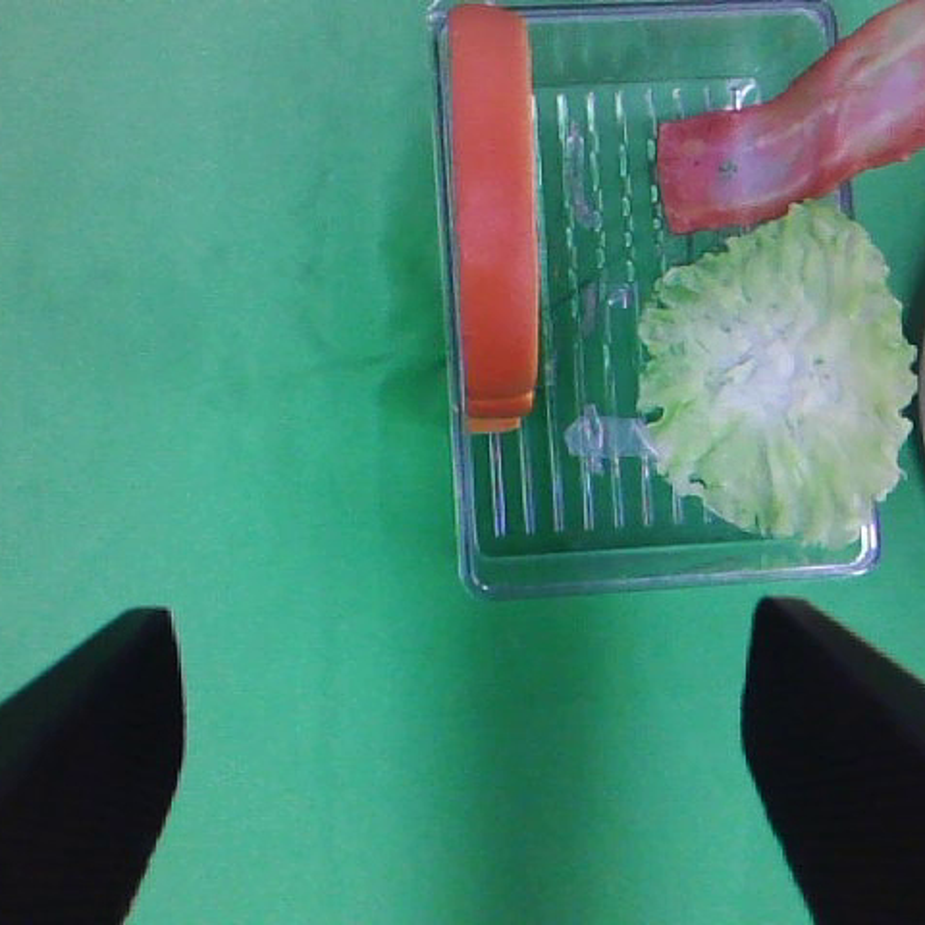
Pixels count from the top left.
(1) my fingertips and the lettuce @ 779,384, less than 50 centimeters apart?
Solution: Yes.
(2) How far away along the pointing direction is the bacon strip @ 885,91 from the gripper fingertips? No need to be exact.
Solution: 20 centimeters.
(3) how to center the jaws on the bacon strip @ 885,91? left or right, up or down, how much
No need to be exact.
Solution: Right by 13 centimeters and up by 6 centimeters.
